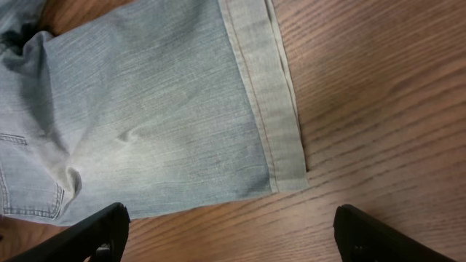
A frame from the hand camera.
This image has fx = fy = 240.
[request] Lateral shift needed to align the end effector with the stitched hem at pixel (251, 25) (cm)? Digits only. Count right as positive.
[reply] +1.6
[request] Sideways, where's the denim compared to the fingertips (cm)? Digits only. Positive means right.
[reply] -11.2
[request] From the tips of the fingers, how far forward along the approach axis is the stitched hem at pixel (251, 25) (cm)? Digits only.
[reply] 13.7
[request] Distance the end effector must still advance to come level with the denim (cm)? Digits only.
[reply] 16.2
